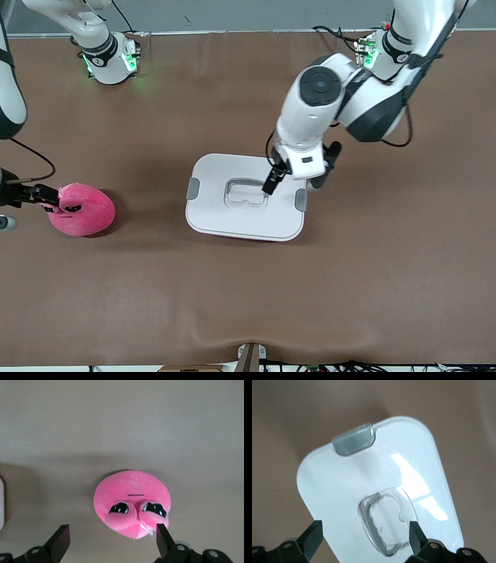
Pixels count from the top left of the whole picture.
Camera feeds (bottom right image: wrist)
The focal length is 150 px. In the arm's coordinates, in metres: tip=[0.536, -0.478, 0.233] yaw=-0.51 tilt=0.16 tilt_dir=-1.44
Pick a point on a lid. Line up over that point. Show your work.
Lid: pixel (347, 482)
Spot straight below the gripper: (364, 497)
Offset right in the picture ≈ -0.026 m
Offset up in the picture ≈ 0.029 m
Picture right, in the arm's axes = (cos(yaw), sin(yaw)) = (cos(-0.51), sin(-0.51)) = (0.873, -0.488)
Picture up, in the arm's axes = (-sin(yaw), cos(yaw)) = (0.488, 0.873)
Move = offset right × picture right + offset up × picture up = -0.026 × (0.873, -0.488) + 0.029 × (0.488, 0.873) = (-0.009, 0.038) m
Goal = tip + move = (0.536, -0.478) + (-0.009, 0.038) = (0.527, -0.440) m
Length of the move = √((-0.009)² + 0.038²) = 0.039 m
Lined up to begin with (within 0.02 m)? 0.039 ≥ 0.02, so no
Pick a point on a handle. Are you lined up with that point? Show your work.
Handle: pixel (373, 524)
Spot straight below the gripper: (364, 497)
Offset right in the picture ≈ 0.016 m
Offset up in the picture ≈ -0.053 m
Picture right, in the arm's axes = (cos(yaw), sin(yaw)) = (cos(-0.51), sin(-0.51)) = (0.873, -0.488)
Picture up, in the arm's axes = (-sin(yaw), cos(yaw)) = (0.488, 0.873)
Move = offset right × picture right + offset up × picture up = 0.016 × (0.873, -0.488) + (-0.053) × (0.488, 0.873) = (-0.012, -0.054) m
Goal = tip + move = (0.536, -0.478) + (-0.012, -0.054) = (0.524, -0.532) m
Length of the move = √((-0.012)² + (-0.054)²) = 0.055 m
Lined up (within 0.02 m)? 0.055 ≥ 0.02, so no
